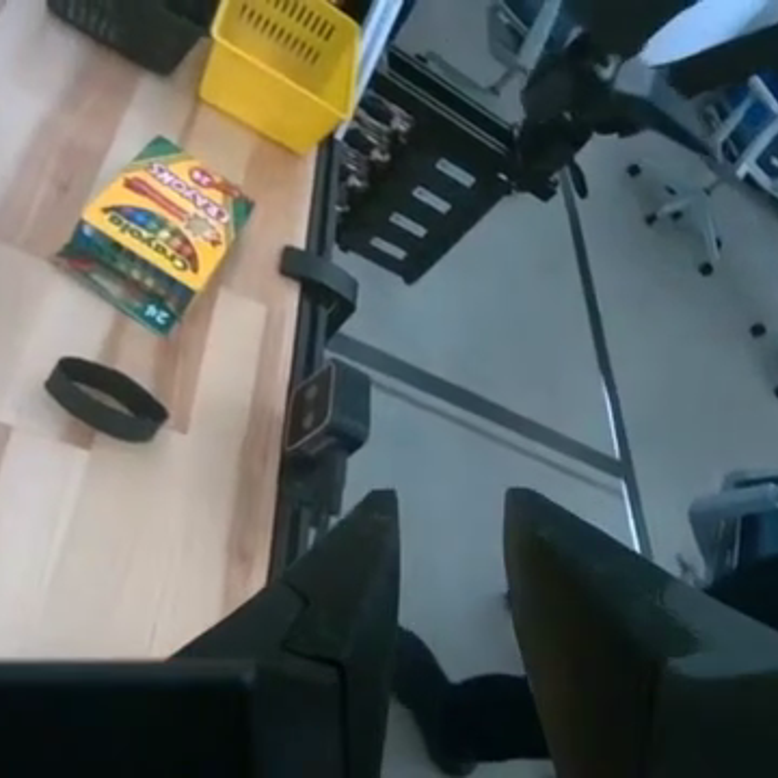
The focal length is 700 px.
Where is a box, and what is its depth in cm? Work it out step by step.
Position in the image: (161, 225)
Edges: (99, 192), (214, 273)
Size in pixels = √((214 − 99)² + (273 − 192)²) = 141 px
Physical size ≈ 7.5 cm
Depth = focal length × physical size / size in pixels = 700 × 7.5 / 141 = 37.2 cm
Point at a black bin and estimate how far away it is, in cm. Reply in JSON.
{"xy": [152, 31], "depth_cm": 47.1}
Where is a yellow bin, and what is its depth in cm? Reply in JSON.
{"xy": [286, 42], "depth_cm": 60.4}
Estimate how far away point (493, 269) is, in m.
2.381
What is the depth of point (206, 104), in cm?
52.0
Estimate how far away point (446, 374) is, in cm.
193.6
